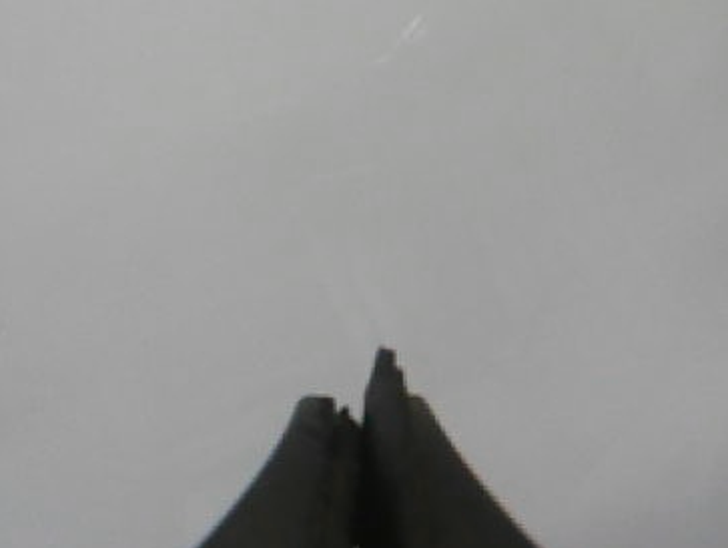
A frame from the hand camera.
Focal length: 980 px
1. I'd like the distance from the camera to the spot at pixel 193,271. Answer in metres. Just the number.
0.32
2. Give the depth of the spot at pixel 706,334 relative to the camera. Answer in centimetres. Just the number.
40
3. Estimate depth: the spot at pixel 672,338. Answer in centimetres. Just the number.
39
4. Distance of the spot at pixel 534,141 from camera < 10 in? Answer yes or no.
no
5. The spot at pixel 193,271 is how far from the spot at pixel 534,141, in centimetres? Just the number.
13
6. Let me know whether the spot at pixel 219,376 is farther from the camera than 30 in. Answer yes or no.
no
